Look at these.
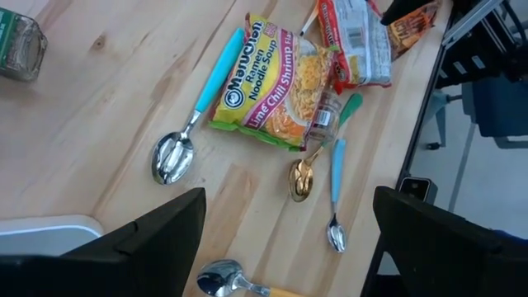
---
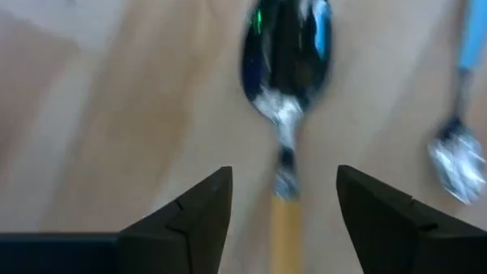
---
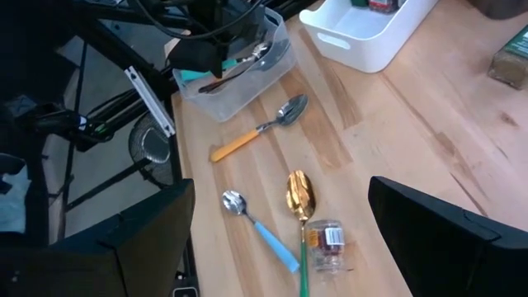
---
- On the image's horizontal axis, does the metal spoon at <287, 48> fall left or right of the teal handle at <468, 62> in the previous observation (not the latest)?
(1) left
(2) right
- 1
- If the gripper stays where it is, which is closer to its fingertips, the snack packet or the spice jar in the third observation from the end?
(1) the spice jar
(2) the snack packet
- 2
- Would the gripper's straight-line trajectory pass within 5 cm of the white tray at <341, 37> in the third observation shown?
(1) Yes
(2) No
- 2
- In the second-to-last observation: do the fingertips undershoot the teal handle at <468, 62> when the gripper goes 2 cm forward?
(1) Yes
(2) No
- 1
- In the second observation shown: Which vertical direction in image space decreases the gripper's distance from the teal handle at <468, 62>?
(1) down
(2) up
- 2
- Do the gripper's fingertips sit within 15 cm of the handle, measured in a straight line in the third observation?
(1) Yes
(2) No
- 2
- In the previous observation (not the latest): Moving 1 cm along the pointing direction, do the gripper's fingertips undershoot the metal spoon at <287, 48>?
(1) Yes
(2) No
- 1
